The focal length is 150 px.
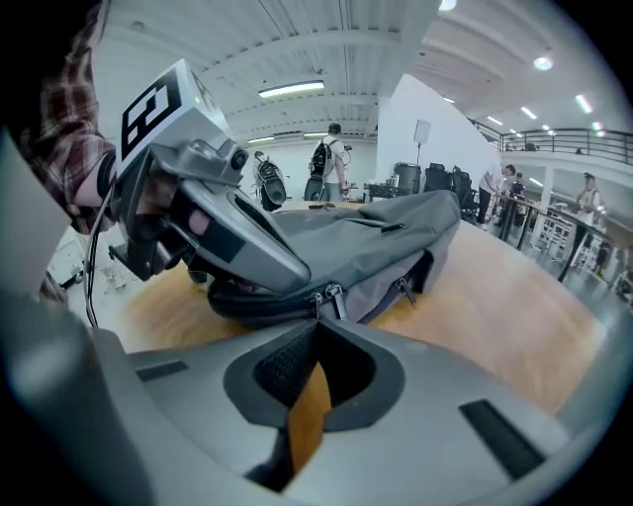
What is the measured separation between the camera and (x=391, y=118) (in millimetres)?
2322

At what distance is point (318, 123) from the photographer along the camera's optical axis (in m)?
4.182

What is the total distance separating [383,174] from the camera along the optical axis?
2832mm

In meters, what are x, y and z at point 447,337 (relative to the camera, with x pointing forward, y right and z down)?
(0.126, 0.150, 0.104)

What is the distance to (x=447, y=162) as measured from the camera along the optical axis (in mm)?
2632

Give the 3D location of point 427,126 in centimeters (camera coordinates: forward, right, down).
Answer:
(178.5, 186.8, -208.8)

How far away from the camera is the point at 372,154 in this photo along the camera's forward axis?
16.415 ft

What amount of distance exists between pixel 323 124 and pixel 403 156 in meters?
3.167

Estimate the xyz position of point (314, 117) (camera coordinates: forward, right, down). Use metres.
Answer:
(3.775, -0.152, -4.110)

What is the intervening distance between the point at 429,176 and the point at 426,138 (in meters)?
0.912

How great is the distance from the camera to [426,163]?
8.858ft

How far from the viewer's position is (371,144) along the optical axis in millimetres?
4878

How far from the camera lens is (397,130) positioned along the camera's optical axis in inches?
96.58

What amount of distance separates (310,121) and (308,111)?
0.867 meters

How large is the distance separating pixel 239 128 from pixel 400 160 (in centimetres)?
516.0

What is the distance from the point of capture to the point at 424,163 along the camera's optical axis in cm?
270.3
